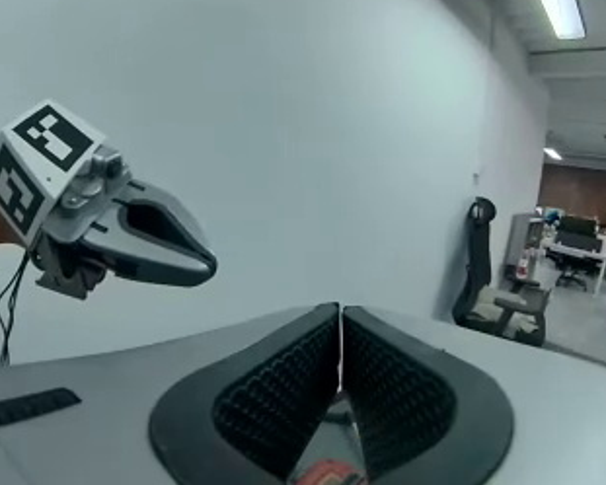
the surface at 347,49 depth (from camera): 0.91 meters
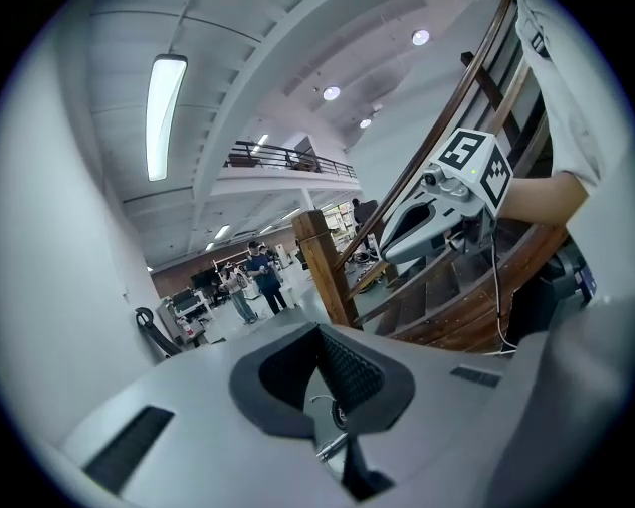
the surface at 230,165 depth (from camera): 2.67 meters
